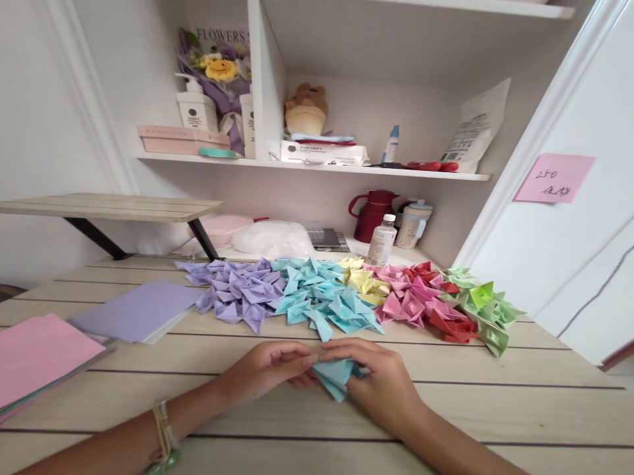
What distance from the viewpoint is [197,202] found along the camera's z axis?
0.493 meters

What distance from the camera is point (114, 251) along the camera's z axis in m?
0.565

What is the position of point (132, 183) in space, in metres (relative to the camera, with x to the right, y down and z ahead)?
(-0.427, -0.167, 0.494)

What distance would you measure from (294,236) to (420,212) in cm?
44.3

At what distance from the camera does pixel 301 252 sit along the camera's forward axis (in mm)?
653

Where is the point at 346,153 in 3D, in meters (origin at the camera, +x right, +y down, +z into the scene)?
(0.091, -0.343, 0.633)

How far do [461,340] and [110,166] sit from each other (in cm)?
81.9

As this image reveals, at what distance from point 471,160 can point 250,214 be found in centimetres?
81.2

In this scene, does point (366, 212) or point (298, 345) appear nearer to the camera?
point (298, 345)

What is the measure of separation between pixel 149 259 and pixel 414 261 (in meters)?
0.789

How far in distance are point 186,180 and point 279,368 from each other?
948 mm

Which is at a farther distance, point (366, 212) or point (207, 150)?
point (366, 212)

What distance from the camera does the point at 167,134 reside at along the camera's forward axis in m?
0.472

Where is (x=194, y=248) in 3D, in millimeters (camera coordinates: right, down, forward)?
(-335, 39, 583)

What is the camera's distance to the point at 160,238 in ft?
1.967

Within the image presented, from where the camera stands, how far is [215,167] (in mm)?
845

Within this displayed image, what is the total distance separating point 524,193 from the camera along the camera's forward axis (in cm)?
48.6

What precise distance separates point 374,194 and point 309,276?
20.07 inches

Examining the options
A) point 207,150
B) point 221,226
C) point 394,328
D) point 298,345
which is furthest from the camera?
point 221,226

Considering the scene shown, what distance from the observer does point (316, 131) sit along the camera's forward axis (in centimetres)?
64.2

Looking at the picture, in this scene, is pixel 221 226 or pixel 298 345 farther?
pixel 221 226

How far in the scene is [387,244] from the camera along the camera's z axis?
23.05 inches

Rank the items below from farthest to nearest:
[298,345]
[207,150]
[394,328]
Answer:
[207,150] → [394,328] → [298,345]
